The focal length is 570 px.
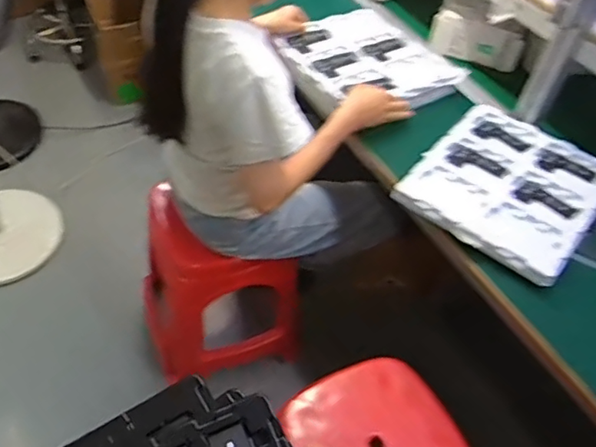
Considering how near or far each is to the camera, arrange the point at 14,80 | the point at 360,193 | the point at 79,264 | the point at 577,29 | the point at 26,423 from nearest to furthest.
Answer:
1. the point at 577,29
2. the point at 360,193
3. the point at 26,423
4. the point at 79,264
5. the point at 14,80

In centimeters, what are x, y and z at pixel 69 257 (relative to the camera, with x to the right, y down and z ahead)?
(-67.1, 10.0, 164.7)

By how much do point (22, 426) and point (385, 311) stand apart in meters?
1.026

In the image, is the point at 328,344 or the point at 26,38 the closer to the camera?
the point at 328,344

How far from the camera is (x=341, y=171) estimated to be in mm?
1327

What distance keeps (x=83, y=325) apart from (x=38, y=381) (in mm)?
189

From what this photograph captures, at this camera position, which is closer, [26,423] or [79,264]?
[26,423]

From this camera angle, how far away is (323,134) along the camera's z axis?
106.5 centimetres

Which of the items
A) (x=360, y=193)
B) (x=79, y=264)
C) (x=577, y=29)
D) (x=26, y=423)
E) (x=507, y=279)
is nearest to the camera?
(x=507, y=279)

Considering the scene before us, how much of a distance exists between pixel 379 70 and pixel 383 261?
56.2 cm

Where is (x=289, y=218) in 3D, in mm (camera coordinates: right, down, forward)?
(-17, -10, 1196)

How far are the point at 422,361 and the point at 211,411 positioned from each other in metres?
1.205

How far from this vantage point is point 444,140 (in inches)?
42.98

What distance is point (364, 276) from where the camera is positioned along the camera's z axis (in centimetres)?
157.6

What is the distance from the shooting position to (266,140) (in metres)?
0.902

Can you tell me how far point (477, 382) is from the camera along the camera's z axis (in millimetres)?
1645

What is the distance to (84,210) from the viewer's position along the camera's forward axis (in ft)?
5.528

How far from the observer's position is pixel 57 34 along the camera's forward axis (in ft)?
7.445

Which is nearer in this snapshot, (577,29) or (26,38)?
(577,29)

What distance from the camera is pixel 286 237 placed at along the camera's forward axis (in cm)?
118.5

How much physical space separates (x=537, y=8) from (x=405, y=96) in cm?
27.7

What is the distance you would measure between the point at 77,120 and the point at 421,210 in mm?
1566

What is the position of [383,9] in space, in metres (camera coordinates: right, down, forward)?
(0.206, -0.519, 1.408)
